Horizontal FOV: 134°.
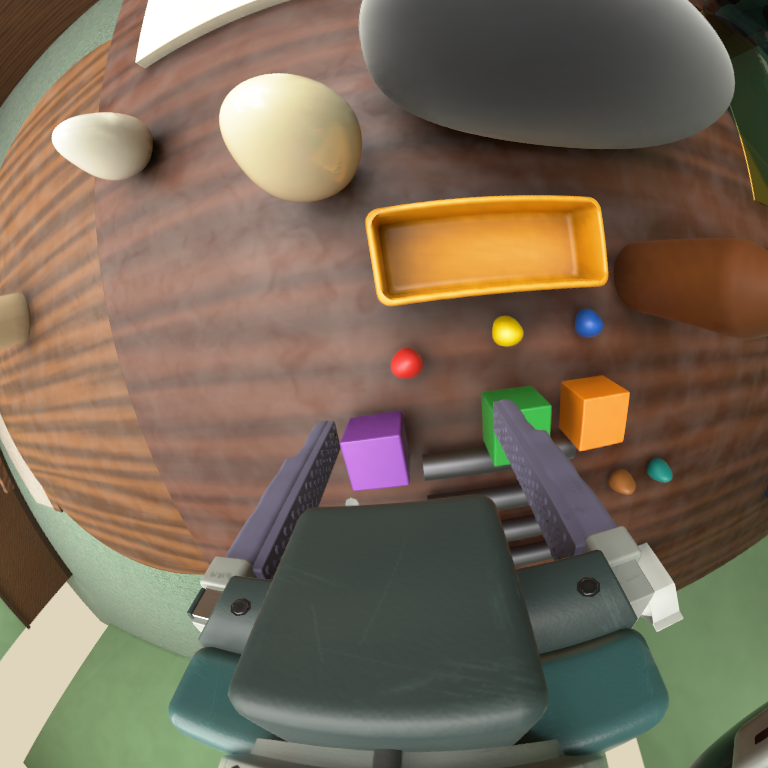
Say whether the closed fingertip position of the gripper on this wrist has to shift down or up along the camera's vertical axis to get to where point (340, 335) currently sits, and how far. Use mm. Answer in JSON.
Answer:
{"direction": "up", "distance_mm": 64}

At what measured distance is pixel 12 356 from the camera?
384 millimetres

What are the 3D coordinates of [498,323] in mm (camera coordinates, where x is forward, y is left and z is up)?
(253, -93, 49)

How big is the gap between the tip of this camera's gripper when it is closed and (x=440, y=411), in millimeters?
138

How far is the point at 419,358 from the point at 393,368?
0.023m

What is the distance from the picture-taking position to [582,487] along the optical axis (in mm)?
83

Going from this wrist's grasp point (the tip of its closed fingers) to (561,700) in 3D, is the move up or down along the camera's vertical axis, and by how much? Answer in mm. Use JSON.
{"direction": "down", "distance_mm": 22}

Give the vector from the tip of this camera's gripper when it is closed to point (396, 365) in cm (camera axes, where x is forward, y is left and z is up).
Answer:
(9.9, 0.6, 3.6)

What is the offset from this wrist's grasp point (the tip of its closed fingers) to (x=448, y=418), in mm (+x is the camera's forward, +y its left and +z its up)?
(134, -44, -11)

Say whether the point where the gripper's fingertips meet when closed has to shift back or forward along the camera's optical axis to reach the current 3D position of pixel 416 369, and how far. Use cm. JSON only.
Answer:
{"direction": "forward", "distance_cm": 9.9}

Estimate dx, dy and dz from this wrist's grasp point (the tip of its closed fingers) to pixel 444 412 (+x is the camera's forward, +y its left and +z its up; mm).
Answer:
(133, -40, -5)

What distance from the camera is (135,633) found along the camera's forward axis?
2.354 meters

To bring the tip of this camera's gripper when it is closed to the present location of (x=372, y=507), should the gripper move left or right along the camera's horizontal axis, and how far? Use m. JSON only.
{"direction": "left", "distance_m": 0.018}

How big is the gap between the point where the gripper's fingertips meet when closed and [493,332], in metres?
0.135

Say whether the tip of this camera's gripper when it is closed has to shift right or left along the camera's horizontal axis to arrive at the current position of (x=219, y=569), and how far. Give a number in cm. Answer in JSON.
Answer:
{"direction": "left", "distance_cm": 6.0}

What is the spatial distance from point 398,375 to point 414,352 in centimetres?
2.3

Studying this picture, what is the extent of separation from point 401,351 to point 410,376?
2.2 centimetres

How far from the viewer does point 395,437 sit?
255mm

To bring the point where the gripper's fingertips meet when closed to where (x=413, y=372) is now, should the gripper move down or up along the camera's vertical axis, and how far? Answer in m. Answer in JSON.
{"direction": "up", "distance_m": 0.031}

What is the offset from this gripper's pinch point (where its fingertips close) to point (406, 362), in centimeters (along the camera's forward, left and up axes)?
(9.5, -0.2, 3.9)
